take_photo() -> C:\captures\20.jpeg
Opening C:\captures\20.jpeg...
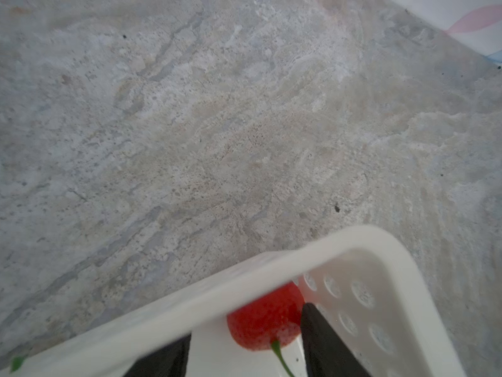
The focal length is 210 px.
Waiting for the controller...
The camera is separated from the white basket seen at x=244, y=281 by 53 mm.
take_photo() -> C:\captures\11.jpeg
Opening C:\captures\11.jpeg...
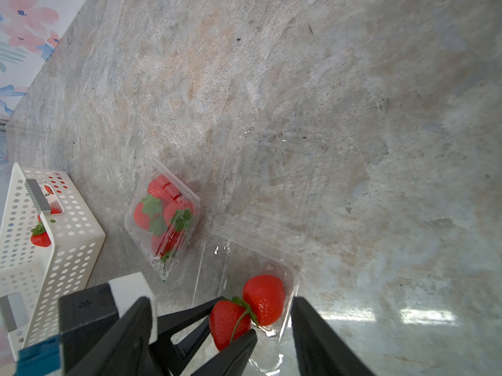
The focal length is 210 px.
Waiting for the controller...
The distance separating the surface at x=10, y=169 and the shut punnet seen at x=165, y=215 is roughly 737 mm.
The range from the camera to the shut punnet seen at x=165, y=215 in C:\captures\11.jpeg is 234 mm.
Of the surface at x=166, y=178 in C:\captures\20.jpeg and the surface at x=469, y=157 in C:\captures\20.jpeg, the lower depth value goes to the surface at x=166, y=178 in C:\captures\20.jpeg.
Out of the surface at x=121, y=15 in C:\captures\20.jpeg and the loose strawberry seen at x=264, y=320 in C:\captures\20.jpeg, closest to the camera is the loose strawberry seen at x=264, y=320 in C:\captures\20.jpeg.
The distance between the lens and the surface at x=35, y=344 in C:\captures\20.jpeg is 99 mm.
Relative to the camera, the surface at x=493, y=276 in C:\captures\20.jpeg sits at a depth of 186 mm.
